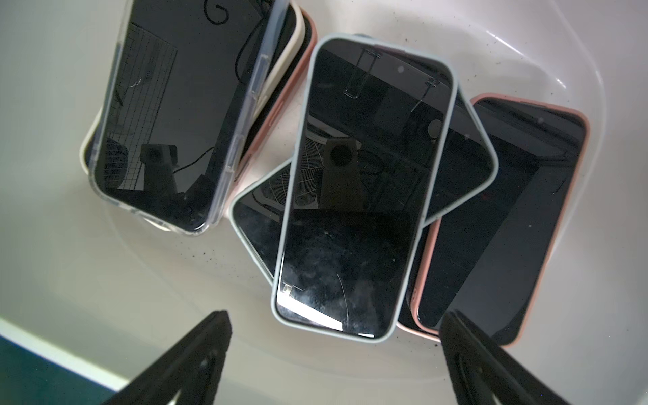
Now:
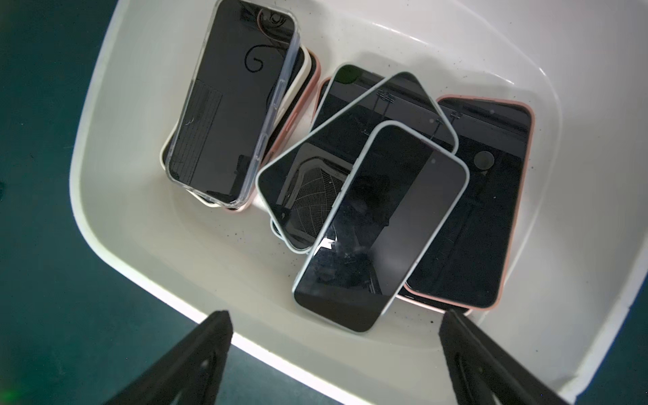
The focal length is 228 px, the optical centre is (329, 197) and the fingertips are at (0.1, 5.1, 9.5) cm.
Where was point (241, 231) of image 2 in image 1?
[211, 249]
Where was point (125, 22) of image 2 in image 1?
out of view
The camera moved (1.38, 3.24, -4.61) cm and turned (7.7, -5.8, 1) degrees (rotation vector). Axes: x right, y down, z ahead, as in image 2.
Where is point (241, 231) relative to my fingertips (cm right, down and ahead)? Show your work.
Same point in image 1: (211, 249)
Lens distortion: small
With the camera's turn undone = (211, 249) rotated by (-7.7, 5.8, -1) degrees = (236, 281)
Parallax in y = 281 - 231 = 50 px
Pixels from centre = 281 - 197 = 84 px
Depth = (focal length * move down - pixels from centre * move ahead) / parallax = (228 * 3.24 - 84 * (-4.61)) / 50 = (738.72 - (-387.24)) / 50 = 1125.96 / 50 = 22.5 cm
Right of the camera: about -8.7 cm
Down from the camera: about 3.1 cm
Offset = (right, down, depth) - fingertips = (-8.7, 3.1, 22.5) - (0.1, 5.1, 9.5) = (-8.8, -2.0, 13.0) cm
Between the fingers? no
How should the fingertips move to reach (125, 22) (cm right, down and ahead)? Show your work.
Same point in image 1: out of view, so can't triangulate
Depth by eye: about 15.3 cm
Right of the camera: about -13.8 cm
Down from the camera: about -11.0 cm
Offset = (right, down, depth) - fingertips = (-13.8, -11.0, 15.3) - (0.1, 5.1, 9.5) = (-13.9, -16.1, 5.8) cm
Between the fingers? no
